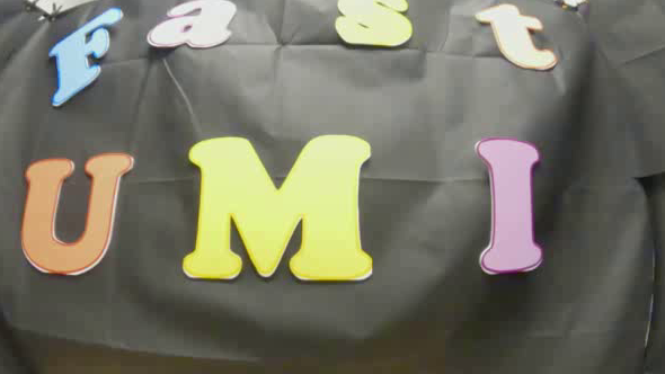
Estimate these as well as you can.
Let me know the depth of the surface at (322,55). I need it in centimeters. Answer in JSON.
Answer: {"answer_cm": 77.5}
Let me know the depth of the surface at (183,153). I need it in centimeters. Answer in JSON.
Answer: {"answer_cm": 68.2}
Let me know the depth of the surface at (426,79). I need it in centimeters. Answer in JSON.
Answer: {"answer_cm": 77.9}
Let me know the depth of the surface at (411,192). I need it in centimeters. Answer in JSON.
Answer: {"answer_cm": 68.5}
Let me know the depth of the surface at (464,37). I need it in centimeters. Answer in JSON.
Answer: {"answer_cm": 82.3}
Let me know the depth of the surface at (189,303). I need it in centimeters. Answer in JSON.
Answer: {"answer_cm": 60.0}
